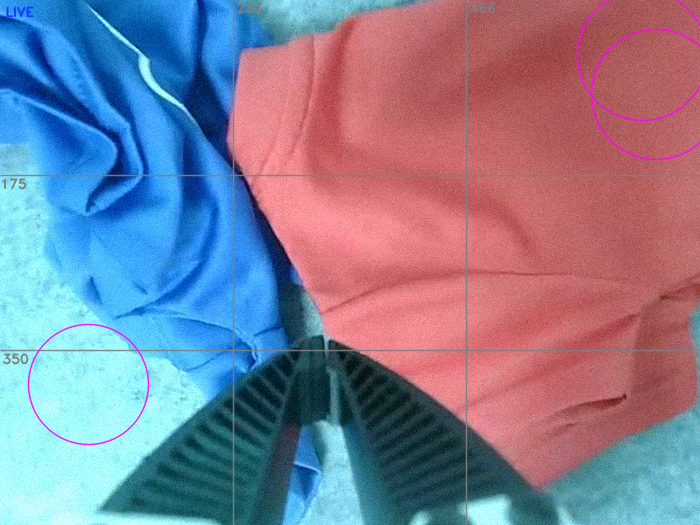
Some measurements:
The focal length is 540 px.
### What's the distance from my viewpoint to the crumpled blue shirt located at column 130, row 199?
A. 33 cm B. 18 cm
B. 18 cm

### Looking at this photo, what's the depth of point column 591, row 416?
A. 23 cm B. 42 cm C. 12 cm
A. 23 cm

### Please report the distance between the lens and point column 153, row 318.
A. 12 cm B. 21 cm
B. 21 cm

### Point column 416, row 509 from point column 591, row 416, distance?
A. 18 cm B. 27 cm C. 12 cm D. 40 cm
A. 18 cm

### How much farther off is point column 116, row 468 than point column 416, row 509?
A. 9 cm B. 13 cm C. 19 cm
C. 19 cm

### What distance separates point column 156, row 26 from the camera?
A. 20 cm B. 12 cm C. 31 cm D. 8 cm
A. 20 cm

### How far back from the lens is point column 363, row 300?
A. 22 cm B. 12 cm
A. 22 cm

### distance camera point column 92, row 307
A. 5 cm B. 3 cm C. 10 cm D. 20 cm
D. 20 cm

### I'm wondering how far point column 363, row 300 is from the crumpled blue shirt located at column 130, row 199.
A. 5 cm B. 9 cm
B. 9 cm

